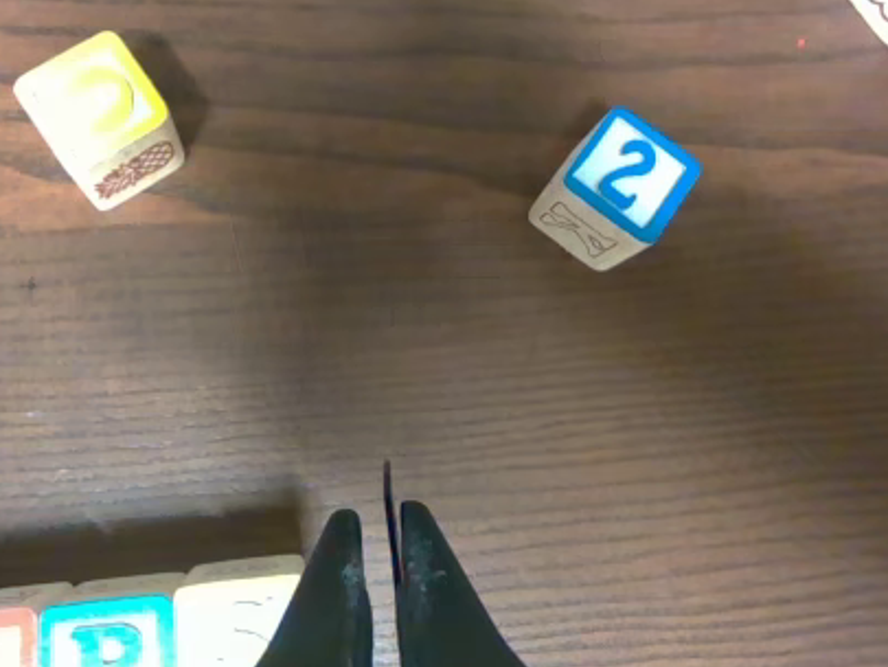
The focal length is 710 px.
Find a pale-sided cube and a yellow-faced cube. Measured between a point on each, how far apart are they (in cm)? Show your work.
Pale-sided cube: at (617, 191), depth ≈ 18.8 cm
Yellow-faced cube: at (95, 106), depth ≈ 17.9 cm
Offset in the image plane ≈ 13.6 cm
Depth offset = 18.8 − 17.9 = 0.9 cm
Total distance = √(offset in the image plane² + depth offset²) = √(13.6² + 0.9²) = 13.6 cm
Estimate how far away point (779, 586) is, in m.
0.203
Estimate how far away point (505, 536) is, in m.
0.198
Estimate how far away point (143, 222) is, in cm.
20.5
